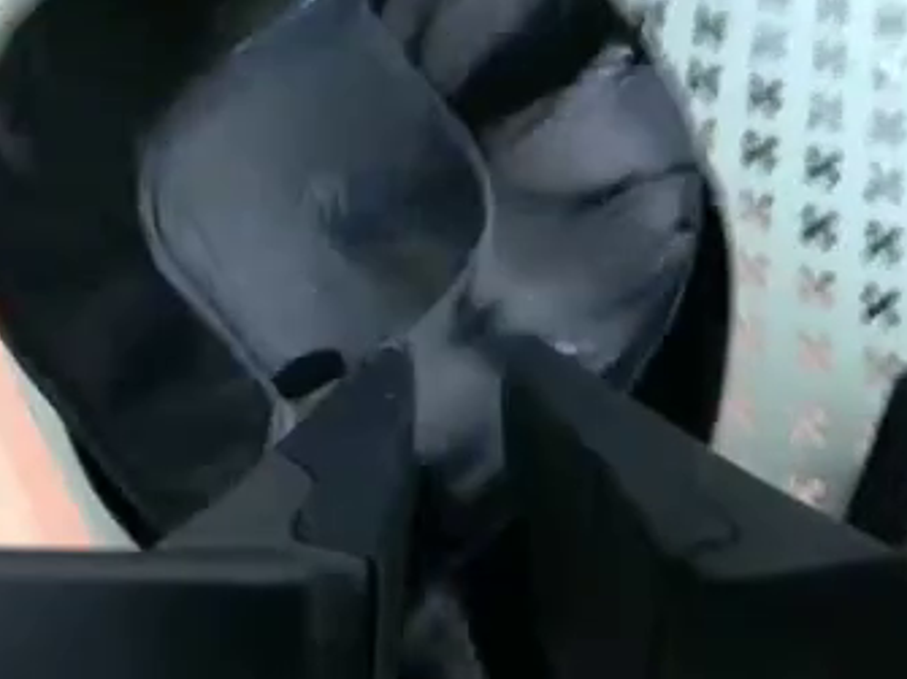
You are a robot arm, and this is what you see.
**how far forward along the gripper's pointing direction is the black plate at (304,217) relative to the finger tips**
1 in

